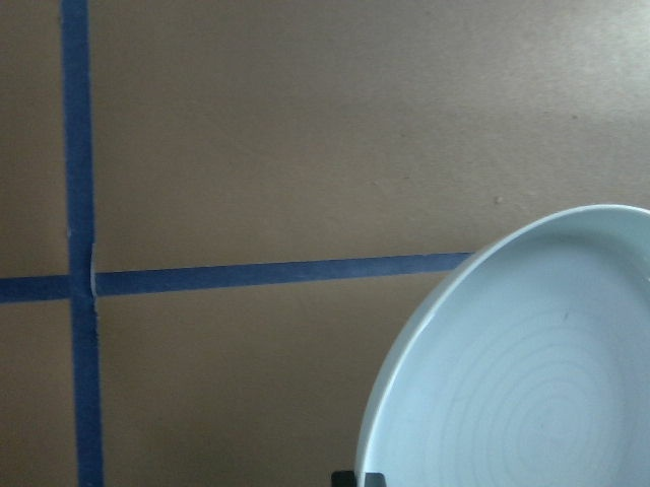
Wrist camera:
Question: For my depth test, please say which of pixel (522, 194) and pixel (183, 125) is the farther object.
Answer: Pixel (522, 194)

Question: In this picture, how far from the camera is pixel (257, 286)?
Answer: 23.3 cm

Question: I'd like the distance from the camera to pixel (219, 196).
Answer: 22.3 cm

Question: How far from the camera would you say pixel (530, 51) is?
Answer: 26.7 cm

